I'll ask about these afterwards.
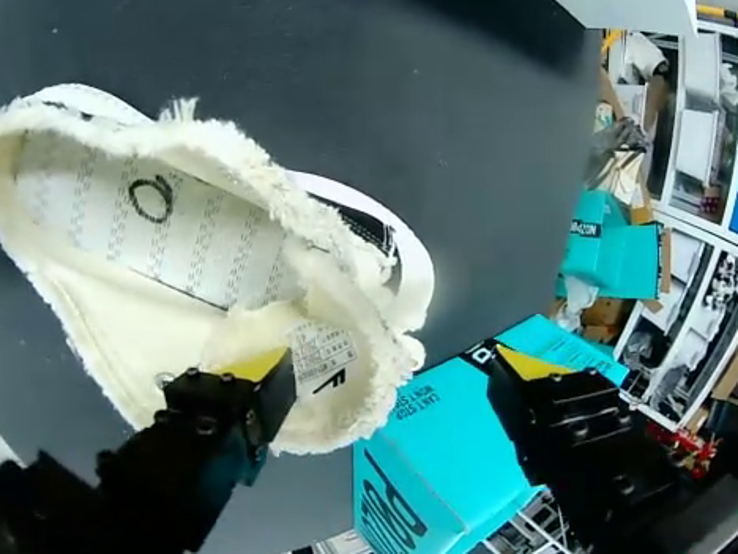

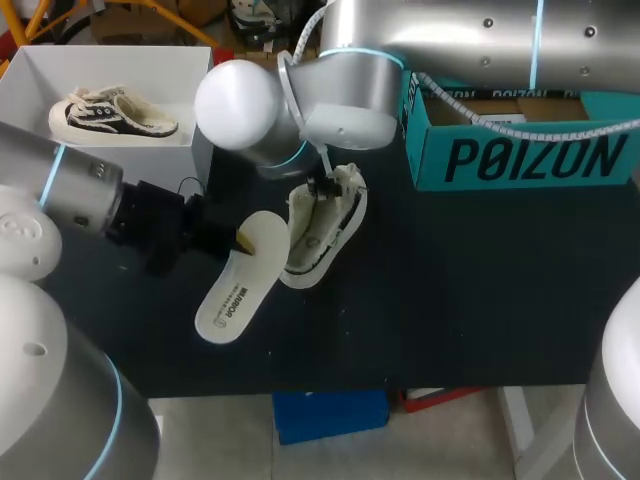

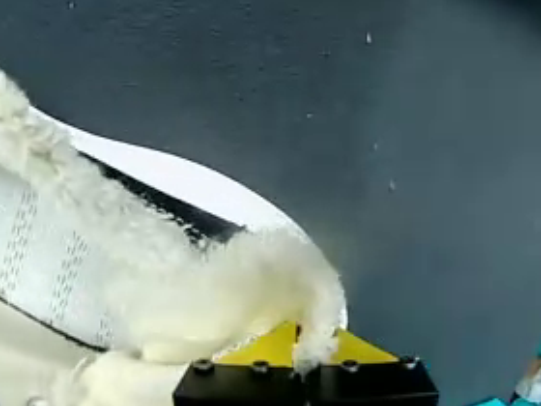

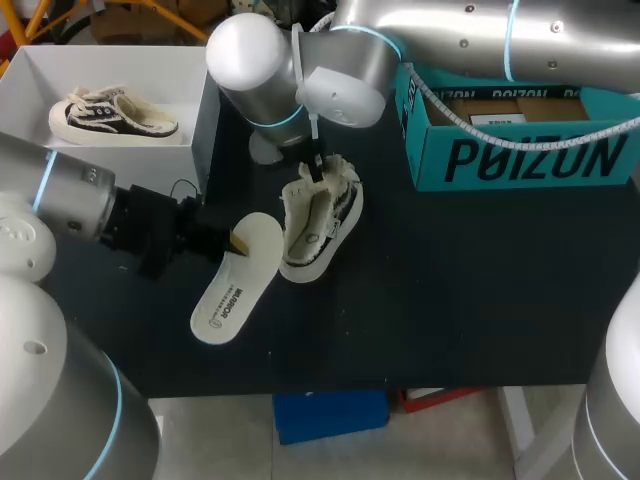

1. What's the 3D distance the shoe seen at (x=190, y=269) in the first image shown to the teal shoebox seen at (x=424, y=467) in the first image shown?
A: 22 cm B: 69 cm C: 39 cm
A: 22 cm
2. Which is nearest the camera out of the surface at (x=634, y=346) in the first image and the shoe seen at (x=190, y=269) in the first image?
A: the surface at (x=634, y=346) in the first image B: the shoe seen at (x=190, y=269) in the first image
B: the shoe seen at (x=190, y=269) in the first image
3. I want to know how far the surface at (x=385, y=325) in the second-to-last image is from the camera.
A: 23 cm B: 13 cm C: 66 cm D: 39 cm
A: 23 cm
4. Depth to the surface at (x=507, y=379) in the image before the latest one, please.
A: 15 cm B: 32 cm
B: 32 cm
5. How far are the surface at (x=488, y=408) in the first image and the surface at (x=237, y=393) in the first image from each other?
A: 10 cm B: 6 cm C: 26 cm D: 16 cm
C: 26 cm
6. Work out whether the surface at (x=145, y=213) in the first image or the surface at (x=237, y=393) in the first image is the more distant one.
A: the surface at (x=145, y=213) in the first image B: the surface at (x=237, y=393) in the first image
A: the surface at (x=145, y=213) in the first image
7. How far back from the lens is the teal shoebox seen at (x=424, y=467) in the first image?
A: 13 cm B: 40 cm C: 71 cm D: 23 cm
D: 23 cm
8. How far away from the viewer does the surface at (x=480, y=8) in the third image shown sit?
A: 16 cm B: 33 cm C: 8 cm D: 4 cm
A: 16 cm
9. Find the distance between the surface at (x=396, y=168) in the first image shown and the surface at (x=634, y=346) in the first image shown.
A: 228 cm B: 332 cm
A: 228 cm
